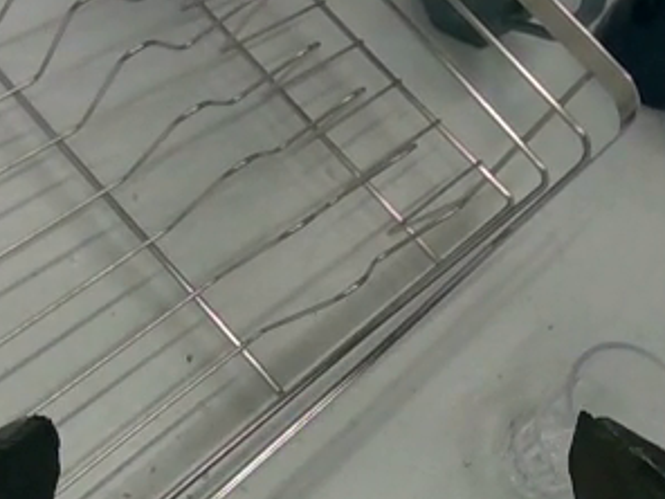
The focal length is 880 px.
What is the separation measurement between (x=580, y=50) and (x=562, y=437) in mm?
181

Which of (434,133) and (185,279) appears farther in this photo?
(434,133)

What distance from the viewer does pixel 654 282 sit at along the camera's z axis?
0.500m

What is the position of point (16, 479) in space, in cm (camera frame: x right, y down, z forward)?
(-4.8, 3.5, 13.0)

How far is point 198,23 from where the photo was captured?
475 mm

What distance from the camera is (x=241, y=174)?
440mm

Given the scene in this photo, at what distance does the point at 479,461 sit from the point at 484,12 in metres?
0.251

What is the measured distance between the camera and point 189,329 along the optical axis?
0.392m

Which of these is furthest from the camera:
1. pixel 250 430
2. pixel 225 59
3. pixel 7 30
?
pixel 225 59

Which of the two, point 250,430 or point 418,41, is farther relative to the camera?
point 418,41

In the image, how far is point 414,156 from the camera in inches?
18.95

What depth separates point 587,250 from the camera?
494 mm

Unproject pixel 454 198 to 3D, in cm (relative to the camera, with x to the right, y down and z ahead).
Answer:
(6.6, -2.7, 47.7)

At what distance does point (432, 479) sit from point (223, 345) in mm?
114

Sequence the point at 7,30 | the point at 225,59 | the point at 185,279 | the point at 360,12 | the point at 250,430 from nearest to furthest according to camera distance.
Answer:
the point at 250,430
the point at 185,279
the point at 7,30
the point at 225,59
the point at 360,12

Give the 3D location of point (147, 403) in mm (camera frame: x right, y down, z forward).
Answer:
(-79, 66, 370)

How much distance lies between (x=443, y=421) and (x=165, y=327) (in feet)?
0.452

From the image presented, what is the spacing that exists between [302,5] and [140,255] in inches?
7.42

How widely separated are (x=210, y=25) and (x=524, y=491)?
0.945 ft

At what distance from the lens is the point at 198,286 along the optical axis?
404 millimetres

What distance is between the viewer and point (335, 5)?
51.6 centimetres

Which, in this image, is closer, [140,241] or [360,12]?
[140,241]

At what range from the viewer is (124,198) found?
41.2 centimetres
